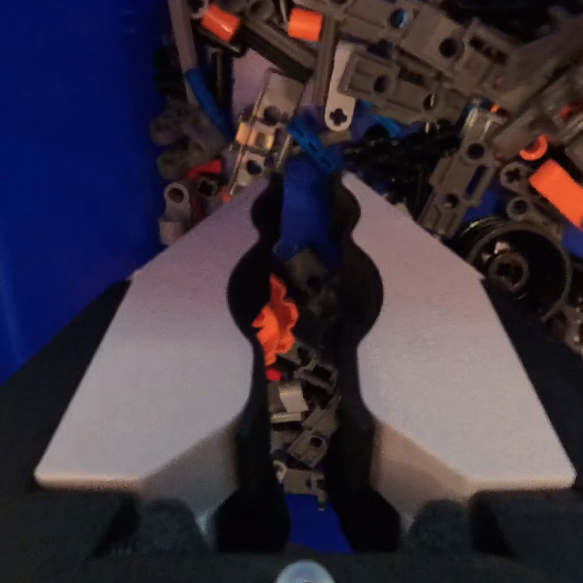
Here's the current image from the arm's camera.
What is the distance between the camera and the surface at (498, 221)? 5.7 in
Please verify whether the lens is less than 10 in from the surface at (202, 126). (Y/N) Y
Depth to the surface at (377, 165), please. 5.6 in
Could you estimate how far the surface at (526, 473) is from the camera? 2.6 in
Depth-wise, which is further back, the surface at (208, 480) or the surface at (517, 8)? the surface at (517, 8)
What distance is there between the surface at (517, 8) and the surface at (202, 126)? 3.3 in
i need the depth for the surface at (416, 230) 4.2 in
